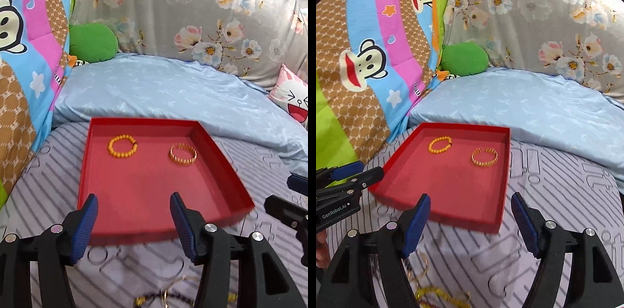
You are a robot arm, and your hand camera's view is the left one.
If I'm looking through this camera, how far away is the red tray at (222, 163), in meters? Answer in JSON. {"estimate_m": 0.283}
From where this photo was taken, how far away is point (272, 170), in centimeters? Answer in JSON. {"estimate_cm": 35.7}
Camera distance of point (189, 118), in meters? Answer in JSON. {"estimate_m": 0.399}
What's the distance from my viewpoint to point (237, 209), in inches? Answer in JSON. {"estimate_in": 9.3}
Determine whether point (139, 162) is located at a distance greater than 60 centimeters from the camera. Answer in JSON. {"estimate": false}
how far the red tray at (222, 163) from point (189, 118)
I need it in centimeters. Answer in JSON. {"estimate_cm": 15.9}
